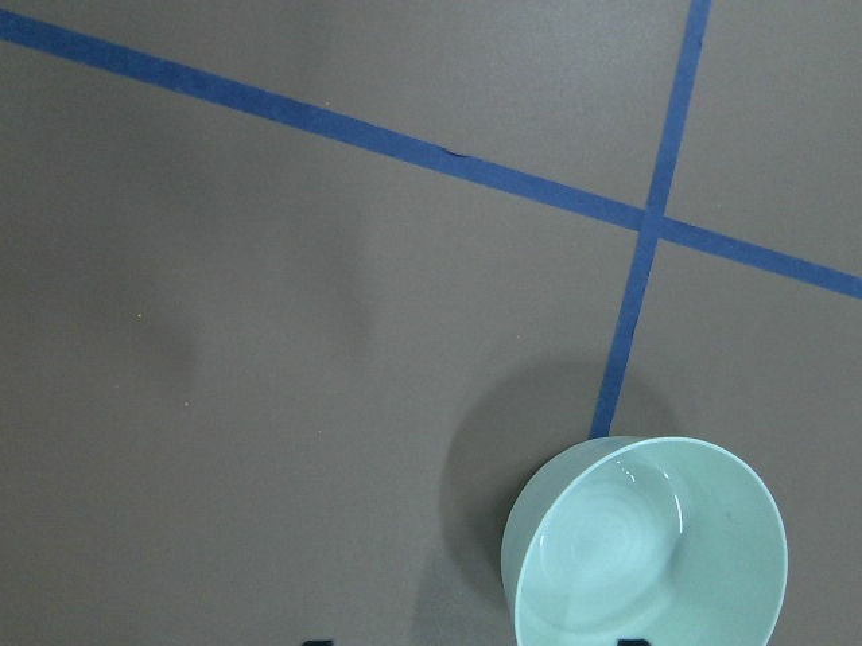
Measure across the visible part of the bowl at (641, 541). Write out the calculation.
Physical span: about 11.5 cm
Opposite edges: (503, 541), (785, 541)
Apparent span = 785 - 503 = 282 px
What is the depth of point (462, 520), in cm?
26.8
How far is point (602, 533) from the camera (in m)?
0.28
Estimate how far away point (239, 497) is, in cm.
24.5
